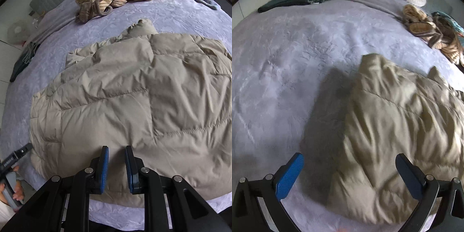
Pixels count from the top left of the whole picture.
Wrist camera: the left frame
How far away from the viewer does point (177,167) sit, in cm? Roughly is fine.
Approximately 9 centimeters.
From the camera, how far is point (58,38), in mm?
Close to 385 millimeters.
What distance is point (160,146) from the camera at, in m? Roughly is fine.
0.10 meters.
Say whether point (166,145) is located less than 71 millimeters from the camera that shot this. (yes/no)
No
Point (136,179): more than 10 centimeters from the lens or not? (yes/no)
No
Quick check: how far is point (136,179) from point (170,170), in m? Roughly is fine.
My estimate is 0.05 meters.
